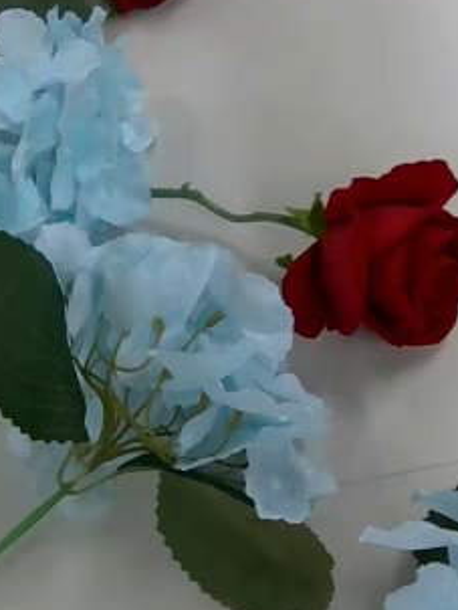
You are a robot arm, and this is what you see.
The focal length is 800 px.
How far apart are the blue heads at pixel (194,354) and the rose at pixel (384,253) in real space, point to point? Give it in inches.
Around 3.7 inches.
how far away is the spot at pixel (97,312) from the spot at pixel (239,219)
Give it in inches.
Close to 5.2 inches.
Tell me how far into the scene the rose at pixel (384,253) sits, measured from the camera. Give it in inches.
The rose at pixel (384,253) sits about 13.2 inches away.
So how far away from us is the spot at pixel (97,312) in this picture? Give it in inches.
12.8 inches or so.
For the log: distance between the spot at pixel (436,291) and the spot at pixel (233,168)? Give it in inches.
6.0 inches
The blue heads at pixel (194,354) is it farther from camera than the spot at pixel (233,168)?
no
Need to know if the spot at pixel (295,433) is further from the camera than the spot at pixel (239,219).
no
